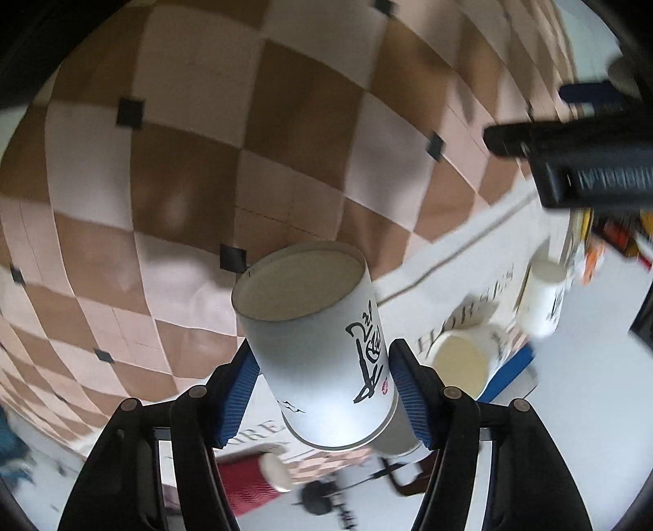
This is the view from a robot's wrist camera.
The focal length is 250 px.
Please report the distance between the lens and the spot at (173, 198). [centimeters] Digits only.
10.2
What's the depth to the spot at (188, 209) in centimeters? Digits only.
10.8
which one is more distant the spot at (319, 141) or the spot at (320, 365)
spot at (319, 141)
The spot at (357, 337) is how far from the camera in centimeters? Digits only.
8.9
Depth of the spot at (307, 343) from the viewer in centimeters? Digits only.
8.4
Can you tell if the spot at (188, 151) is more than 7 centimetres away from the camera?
yes
